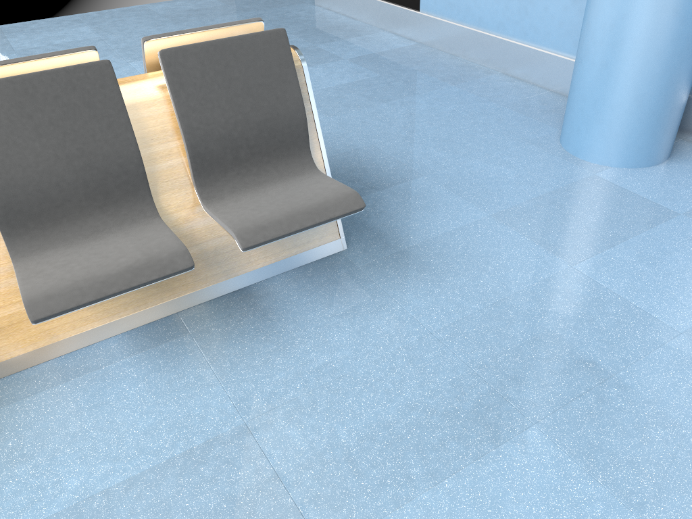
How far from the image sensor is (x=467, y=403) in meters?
1.90

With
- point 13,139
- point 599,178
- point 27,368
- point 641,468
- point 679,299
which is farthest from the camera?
point 599,178

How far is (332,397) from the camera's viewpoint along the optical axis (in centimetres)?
194

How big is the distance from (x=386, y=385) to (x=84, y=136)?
129 cm

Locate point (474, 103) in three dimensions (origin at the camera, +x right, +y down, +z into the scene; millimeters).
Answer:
(858, -1038, 3994)

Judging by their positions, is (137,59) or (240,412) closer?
(240,412)

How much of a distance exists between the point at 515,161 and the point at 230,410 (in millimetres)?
2145

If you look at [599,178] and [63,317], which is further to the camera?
[599,178]

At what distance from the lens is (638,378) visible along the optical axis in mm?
1968

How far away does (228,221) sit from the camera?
2.07 m

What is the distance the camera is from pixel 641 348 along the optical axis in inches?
82.0

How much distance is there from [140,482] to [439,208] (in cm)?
181

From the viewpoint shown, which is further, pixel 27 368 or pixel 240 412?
pixel 27 368

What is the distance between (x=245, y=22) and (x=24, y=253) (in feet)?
3.91

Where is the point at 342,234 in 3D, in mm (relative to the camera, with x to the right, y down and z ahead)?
(-16, -107, 2603)

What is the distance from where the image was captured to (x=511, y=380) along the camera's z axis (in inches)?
77.7

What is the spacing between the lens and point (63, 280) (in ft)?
5.92

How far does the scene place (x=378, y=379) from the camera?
199 centimetres

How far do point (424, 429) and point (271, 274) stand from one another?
3.15 ft

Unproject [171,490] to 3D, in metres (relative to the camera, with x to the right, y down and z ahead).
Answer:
(-0.49, 0.64, 1.67)

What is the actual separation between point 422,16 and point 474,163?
2337 mm

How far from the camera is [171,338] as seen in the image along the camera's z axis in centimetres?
218

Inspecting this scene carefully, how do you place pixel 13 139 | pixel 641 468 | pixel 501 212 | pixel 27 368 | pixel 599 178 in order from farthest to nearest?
1. pixel 599 178
2. pixel 501 212
3. pixel 27 368
4. pixel 13 139
5. pixel 641 468
